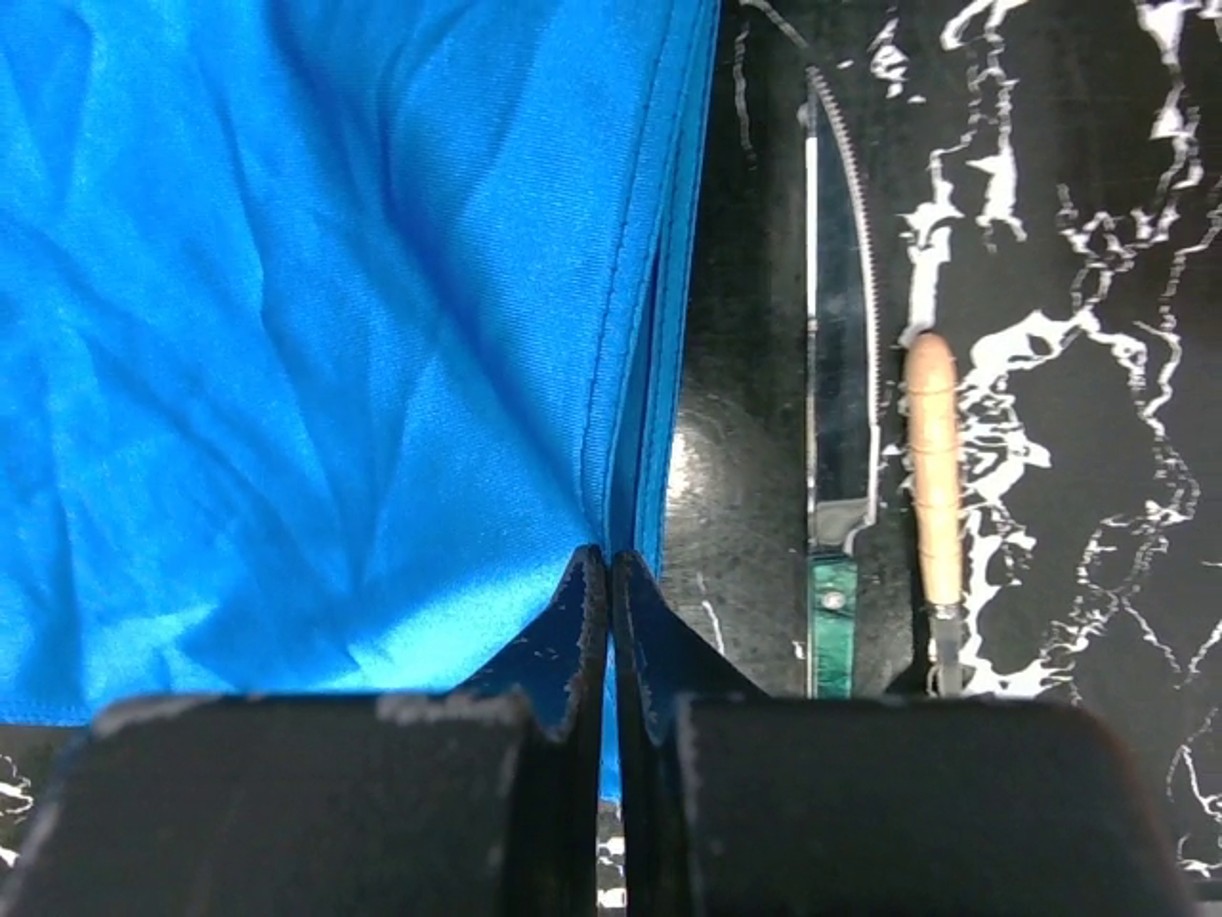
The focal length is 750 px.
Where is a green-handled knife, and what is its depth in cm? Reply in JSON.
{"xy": [842, 306], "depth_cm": 18.0}
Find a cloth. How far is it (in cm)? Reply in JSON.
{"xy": [346, 256], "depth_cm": 17.4}
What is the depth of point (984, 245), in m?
0.174
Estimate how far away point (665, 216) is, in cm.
16.2
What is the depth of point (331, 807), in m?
0.031
